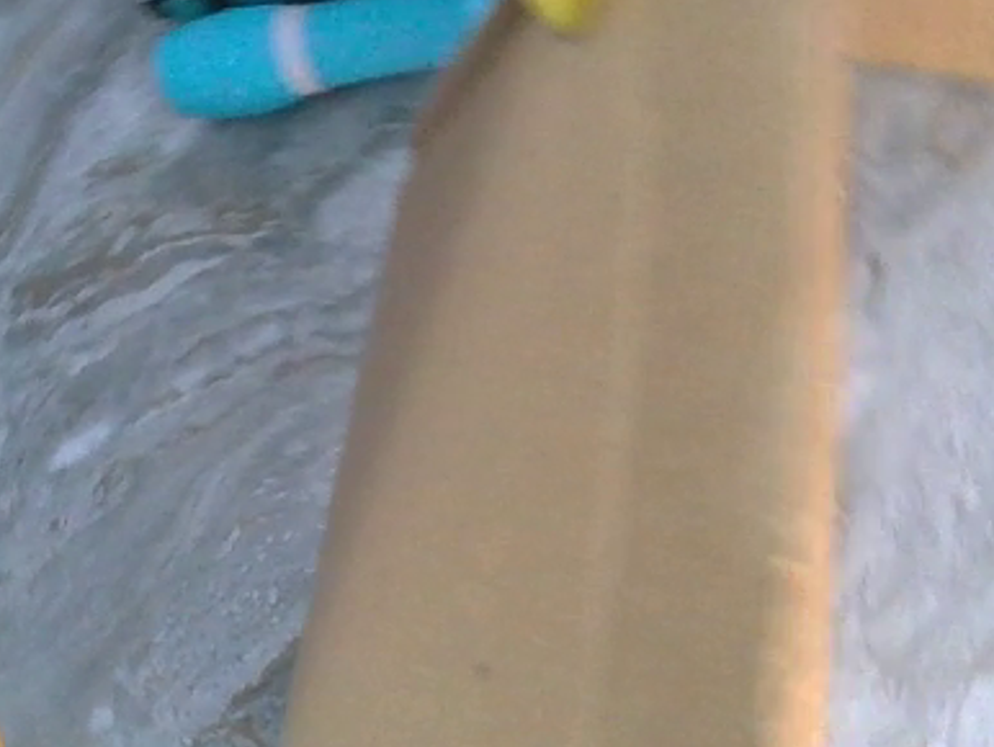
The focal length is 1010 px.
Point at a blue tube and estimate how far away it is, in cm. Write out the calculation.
Pixel: (240, 63)
Opposite edges: (328, 3), (341, 87)
Size in pixels = √((341 - 328)² + (87 - 3)²) = 85 px
Real size ≈ 3.4 cm
Distance from the camera = focal length · real size / size in pixels = 1010 · 3.4 / 85 = 40.4 cm
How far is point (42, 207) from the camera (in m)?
0.48
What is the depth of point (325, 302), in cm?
41.3
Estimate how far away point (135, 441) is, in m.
0.42
